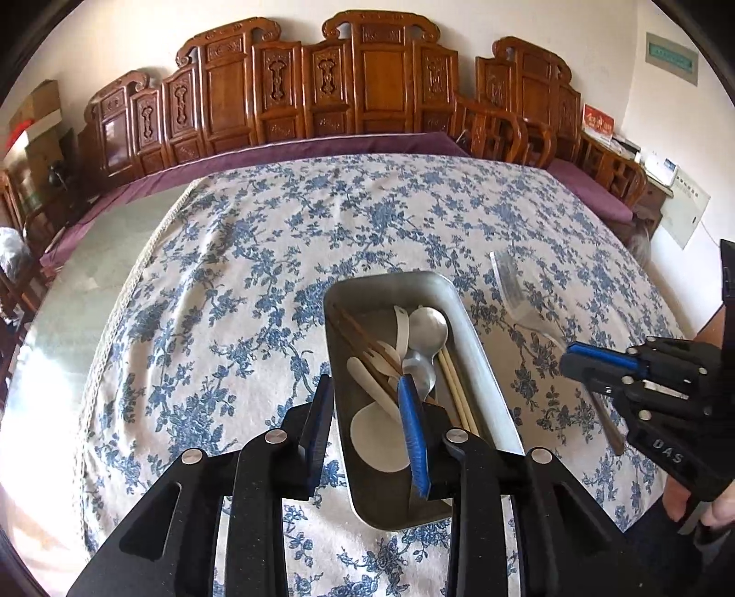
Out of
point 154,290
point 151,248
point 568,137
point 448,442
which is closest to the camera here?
point 448,442

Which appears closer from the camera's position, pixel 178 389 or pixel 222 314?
pixel 178 389

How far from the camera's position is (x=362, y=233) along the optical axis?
392 millimetres

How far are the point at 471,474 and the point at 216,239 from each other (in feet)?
1.459

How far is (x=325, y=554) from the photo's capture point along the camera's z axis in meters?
0.155

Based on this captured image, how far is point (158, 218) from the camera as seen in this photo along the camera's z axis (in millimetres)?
454

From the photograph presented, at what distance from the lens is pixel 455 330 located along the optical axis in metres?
0.261

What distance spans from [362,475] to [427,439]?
0.126m

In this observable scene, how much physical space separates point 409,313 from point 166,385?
0.276 metres

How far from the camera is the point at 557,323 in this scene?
0.971 feet

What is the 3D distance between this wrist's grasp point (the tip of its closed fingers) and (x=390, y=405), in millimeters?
98

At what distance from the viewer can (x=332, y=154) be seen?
0.894 metres

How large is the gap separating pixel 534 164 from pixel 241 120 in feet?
3.988

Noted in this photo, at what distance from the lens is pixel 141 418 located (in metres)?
0.210

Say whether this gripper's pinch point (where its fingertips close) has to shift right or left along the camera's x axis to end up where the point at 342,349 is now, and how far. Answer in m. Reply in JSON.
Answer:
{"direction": "left", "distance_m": 0.022}

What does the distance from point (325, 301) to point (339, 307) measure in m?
0.028

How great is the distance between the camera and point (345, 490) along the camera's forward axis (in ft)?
0.625

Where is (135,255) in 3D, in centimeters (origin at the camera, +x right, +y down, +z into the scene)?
(-42.5, -10.5, 38.0)

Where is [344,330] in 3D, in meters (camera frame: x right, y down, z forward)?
(-0.020, 0.016, 0.253)

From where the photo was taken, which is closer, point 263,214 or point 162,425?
point 162,425

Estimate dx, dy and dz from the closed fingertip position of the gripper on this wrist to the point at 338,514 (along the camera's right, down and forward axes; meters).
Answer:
(-0.022, 0.120, 0.046)

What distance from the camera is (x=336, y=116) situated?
102.1 cm

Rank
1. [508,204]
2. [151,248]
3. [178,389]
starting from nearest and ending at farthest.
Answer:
[178,389] < [151,248] < [508,204]

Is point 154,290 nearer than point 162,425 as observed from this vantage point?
No

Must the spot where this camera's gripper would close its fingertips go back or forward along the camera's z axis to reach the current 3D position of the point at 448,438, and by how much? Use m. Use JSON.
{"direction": "back", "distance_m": 0.054}

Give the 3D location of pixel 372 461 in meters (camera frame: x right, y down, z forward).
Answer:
(0.004, 0.104, 0.178)

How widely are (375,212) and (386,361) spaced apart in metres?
0.279
